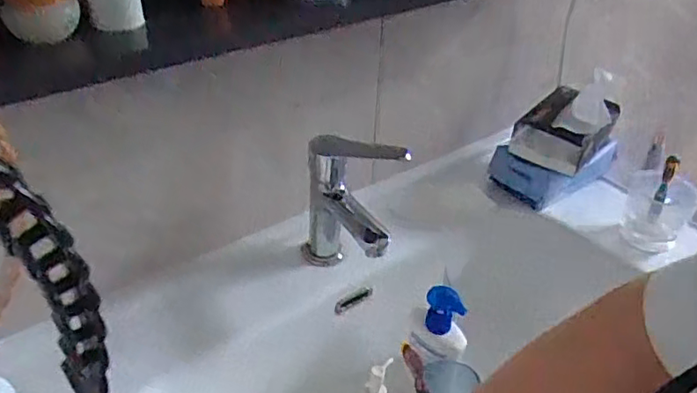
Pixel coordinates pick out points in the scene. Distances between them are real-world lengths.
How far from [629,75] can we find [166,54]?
88.4 centimetres

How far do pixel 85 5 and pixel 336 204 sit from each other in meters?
0.33

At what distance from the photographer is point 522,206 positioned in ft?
2.76

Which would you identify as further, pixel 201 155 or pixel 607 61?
pixel 607 61

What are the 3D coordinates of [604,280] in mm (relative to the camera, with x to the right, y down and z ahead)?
(328, 108, 759)

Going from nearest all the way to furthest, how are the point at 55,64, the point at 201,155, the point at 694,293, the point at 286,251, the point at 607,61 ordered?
1. the point at 694,293
2. the point at 55,64
3. the point at 201,155
4. the point at 286,251
5. the point at 607,61

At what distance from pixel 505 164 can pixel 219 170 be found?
0.40 m

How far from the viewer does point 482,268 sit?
77.5 centimetres

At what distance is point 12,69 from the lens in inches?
16.84

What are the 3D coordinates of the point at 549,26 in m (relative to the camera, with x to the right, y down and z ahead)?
(0.295, -0.249, 0.867)

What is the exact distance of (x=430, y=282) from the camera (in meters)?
0.76

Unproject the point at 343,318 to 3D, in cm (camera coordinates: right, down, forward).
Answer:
(-0.6, 15.1, 73.2)

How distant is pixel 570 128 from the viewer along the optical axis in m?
0.77

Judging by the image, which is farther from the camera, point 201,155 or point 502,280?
point 502,280

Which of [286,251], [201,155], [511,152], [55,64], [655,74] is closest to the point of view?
[55,64]

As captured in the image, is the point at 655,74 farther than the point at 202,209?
Yes

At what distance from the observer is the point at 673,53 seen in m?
1.10

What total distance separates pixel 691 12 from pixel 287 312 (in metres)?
0.93

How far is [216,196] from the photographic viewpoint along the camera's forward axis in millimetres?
696

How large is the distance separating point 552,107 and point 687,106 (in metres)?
0.62

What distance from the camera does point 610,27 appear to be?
0.94m

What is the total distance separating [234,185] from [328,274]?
6.32 inches

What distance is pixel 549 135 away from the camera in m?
0.78
